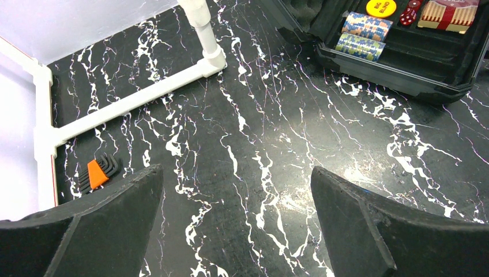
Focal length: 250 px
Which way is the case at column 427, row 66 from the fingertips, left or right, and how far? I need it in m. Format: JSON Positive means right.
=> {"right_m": 0.289}
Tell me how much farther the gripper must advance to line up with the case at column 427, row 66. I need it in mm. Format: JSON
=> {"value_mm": 247}
